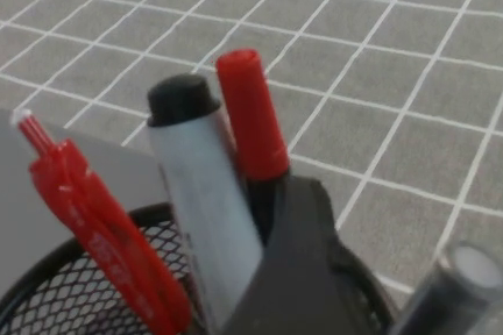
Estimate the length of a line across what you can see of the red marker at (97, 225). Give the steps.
Real size ≈ 1.1 cm
Endpoints: (79, 240), (121, 208)
Size in the image = √((121 - 79)² + (240 - 208)²) = 53 px
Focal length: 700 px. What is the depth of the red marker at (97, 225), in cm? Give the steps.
Depth = focal length × real size / size in the image = 700 × 1.1 / 53 = 14.5 cm
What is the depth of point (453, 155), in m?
0.31
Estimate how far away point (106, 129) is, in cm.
36.5
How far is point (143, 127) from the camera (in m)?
0.36
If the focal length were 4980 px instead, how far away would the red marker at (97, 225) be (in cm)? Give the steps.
Depth = focal length × real size / size in the image = 4980 × 1.1 / 53 = 103.4 cm
